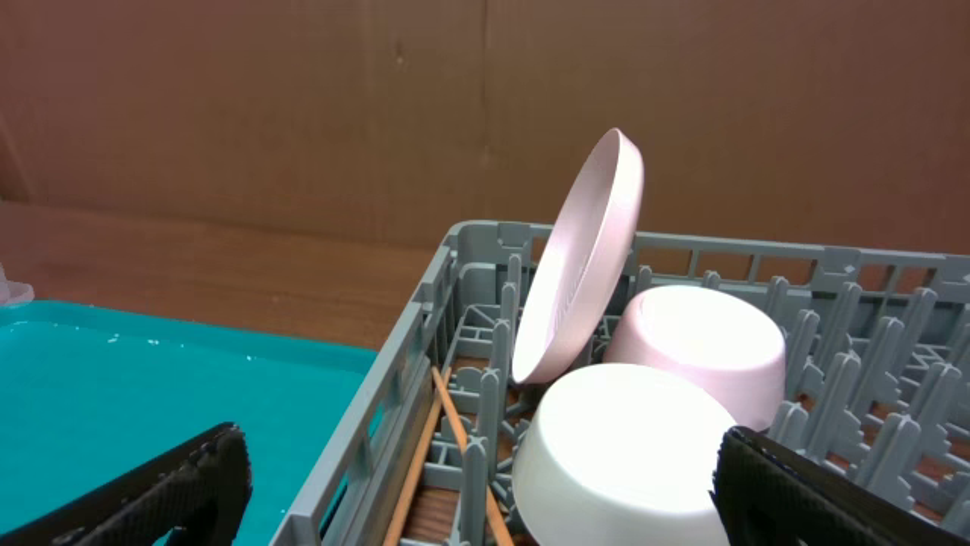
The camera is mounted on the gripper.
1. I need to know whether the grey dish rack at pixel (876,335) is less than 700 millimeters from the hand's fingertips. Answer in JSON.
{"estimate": true}
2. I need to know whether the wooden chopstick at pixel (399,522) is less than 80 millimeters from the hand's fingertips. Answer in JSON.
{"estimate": false}
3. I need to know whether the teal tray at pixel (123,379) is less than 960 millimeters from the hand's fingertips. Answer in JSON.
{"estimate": true}
